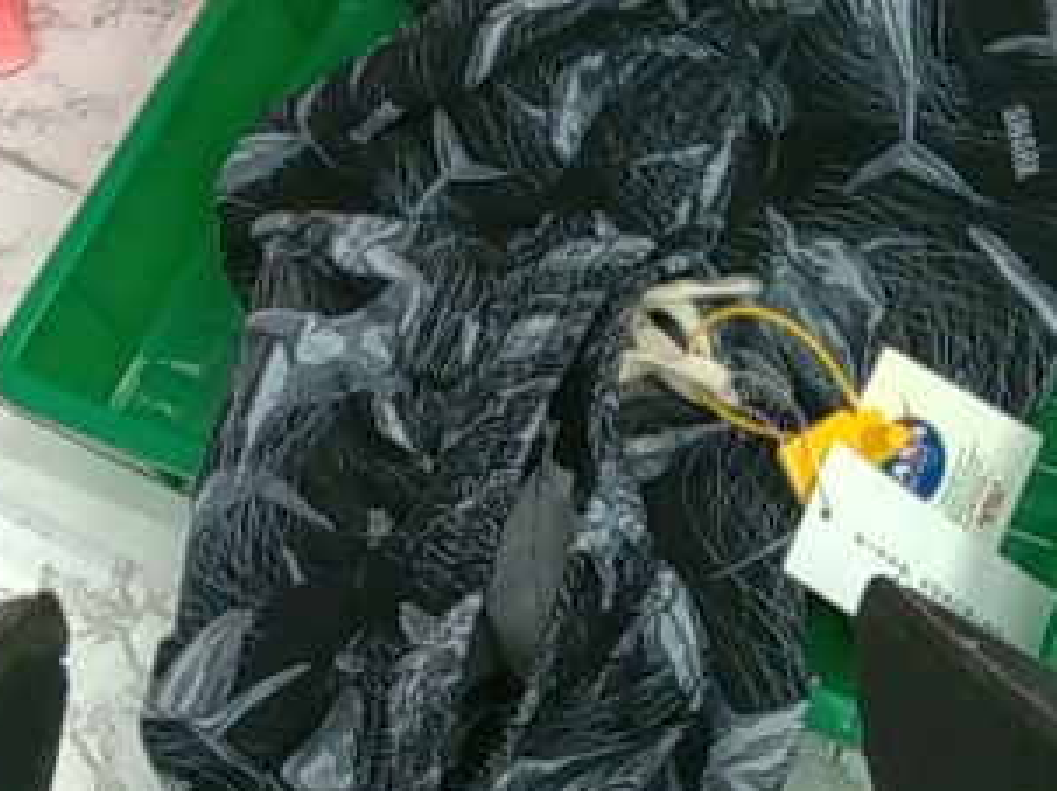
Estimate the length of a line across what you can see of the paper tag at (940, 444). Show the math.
Physical size ≈ 3.5 cm
Edges: (913, 491), (968, 397)
Size in the image = √((968 - 913)² + (491 - 397)²) = 109 px
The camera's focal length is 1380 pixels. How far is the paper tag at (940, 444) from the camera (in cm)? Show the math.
Distance = focal length · physical size / size in the image = 1380 · 3.5 / 109 = 44.3 cm
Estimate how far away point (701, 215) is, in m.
0.479
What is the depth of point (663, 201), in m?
0.476
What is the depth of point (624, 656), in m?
0.381
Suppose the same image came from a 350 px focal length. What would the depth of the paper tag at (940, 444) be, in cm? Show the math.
Distance = focal length · physical size / size in the image = 350 · 3.5 / 109 = 11.2 cm
